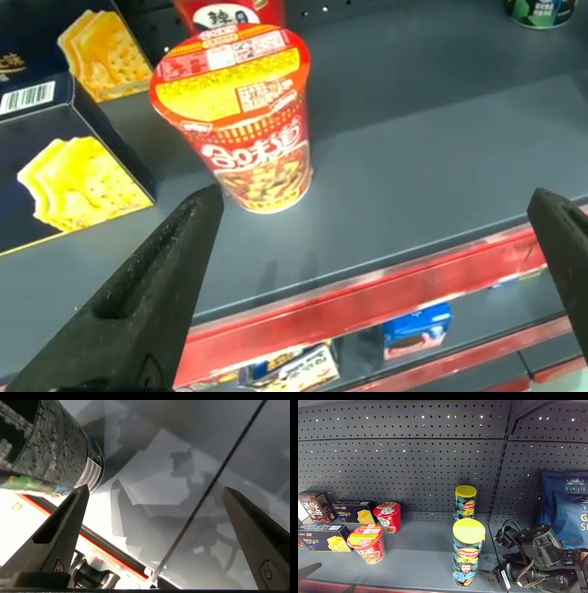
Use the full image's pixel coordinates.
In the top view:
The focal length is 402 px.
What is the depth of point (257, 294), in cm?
26.8
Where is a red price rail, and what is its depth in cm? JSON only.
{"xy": [442, 283], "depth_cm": 28.9}
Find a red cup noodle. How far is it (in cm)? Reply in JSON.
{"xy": [242, 115], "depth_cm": 20.8}
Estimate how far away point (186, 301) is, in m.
0.097
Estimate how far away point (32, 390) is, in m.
0.063
